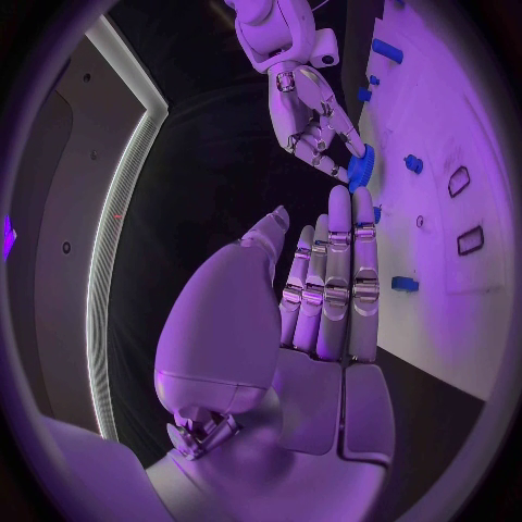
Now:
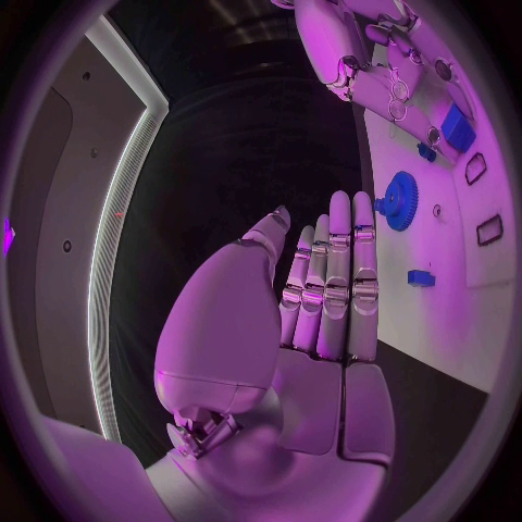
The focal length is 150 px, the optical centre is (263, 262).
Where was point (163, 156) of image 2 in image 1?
[162, 158]
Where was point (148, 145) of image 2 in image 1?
[147, 147]
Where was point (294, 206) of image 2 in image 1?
[291, 208]
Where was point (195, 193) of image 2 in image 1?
[193, 196]
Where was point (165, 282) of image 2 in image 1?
[164, 283]
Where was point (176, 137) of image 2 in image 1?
[175, 140]
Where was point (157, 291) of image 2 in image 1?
[155, 293]
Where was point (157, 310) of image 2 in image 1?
[155, 311]
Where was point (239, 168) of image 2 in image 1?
[237, 171]
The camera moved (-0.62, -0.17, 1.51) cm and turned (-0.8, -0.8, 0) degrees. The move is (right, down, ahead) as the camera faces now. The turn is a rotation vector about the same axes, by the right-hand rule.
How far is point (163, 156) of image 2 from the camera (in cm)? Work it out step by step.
Same point in image 1: (162, 158)
Lens distortion: too large to triangulate
Estimated depth ≈ 90.8 cm
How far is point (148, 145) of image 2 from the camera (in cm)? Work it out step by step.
Same point in image 1: (147, 147)
Lens distortion: too large to triangulate
Estimated depth ≈ 100.2 cm
